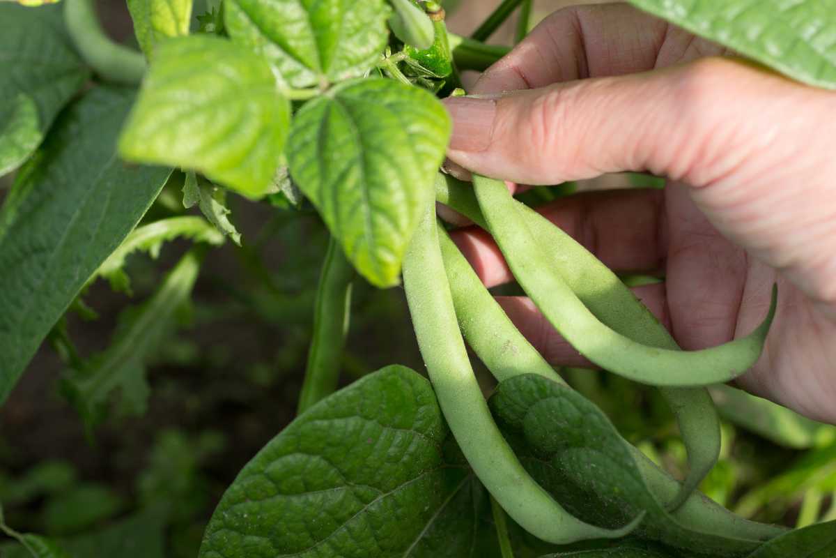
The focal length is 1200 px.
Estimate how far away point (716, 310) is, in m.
0.34
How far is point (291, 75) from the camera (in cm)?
25.1
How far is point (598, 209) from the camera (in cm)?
38.6
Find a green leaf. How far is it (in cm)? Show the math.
Pixel: (369, 167)
Edge pixels: (369, 79), (373, 282)
Apparent size = √((373 − 369)² + (282 − 79)²) = 203 px
Physical size ≈ 4.0 cm
Depth = focal length × physical size / apparent size = 1200 × 4.0 / 203 = 23.6 cm
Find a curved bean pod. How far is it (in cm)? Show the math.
Pixel: (473, 402)
Edge pixels: (405, 256), (553, 542)
Apparent size = √((553 − 405)² + (542 − 256)²) = 322 px
Physical size ≈ 7.6 cm
Depth = focal length × physical size / apparent size = 1200 × 7.6 / 322 = 28.3 cm
